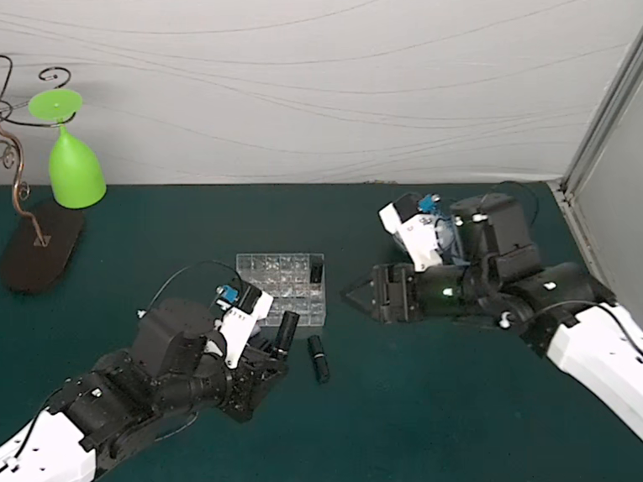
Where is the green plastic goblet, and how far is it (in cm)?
(77, 181), 94.4 cm
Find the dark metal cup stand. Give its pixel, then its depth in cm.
(36, 259), 110.1 cm
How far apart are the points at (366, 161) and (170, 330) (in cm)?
78.1
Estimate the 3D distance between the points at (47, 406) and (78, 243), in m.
0.621
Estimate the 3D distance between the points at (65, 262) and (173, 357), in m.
0.582
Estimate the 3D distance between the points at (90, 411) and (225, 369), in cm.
16.3
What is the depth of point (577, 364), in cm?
53.2
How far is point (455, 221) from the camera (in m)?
0.632
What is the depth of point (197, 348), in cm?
59.4
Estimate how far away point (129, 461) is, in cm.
56.2
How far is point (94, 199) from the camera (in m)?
0.966
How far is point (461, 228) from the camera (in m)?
0.625
